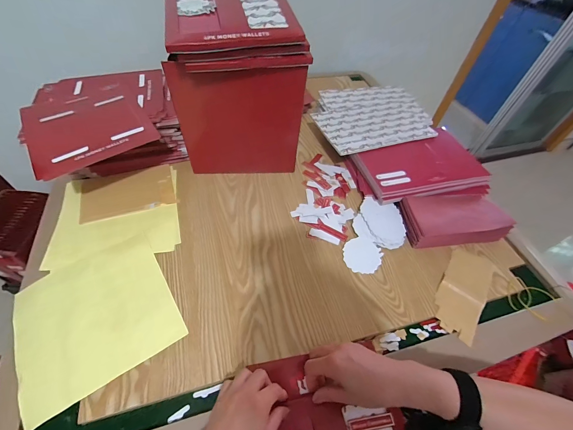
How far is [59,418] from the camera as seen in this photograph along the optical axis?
328 millimetres

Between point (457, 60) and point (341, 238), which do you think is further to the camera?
point (457, 60)

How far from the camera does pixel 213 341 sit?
38.9cm

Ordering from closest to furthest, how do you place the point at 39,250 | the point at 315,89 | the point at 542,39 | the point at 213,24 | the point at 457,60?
the point at 213,24 → the point at 39,250 → the point at 315,89 → the point at 457,60 → the point at 542,39

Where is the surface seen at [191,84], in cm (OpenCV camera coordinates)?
(-15.5, -21.2, 43.6)

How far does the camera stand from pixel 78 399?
33.9 centimetres

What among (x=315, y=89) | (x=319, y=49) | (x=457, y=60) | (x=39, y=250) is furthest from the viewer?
(x=319, y=49)

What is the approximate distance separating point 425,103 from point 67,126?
47.76 inches

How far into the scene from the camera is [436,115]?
1.171 m

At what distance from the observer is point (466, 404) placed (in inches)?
10.96

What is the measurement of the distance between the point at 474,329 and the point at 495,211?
0.219 m

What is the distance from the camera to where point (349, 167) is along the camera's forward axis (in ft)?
2.032

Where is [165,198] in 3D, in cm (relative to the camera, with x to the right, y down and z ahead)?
(-24.2, -3.2, 53.6)

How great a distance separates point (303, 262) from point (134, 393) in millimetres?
300

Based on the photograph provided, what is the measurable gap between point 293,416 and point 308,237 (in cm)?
27.2

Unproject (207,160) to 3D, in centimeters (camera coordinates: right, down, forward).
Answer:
(-16.8, -11.5, 56.9)

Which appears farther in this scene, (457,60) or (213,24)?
(457,60)

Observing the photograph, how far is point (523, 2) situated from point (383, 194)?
1.783 metres

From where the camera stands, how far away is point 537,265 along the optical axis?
0.494 meters

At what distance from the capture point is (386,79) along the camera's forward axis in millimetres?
1155

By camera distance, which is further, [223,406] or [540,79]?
[540,79]

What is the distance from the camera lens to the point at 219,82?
44.3 cm

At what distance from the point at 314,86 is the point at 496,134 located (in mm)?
1341
